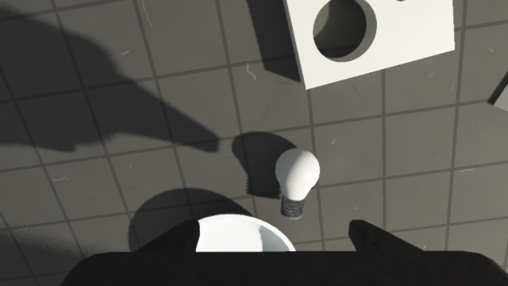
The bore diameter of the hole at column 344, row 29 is 1.2 in.
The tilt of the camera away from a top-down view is 22 degrees.
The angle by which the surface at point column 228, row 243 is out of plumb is 90 degrees.
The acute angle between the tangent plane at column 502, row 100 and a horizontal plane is 1 degree.
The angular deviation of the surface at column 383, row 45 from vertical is 90 degrees.
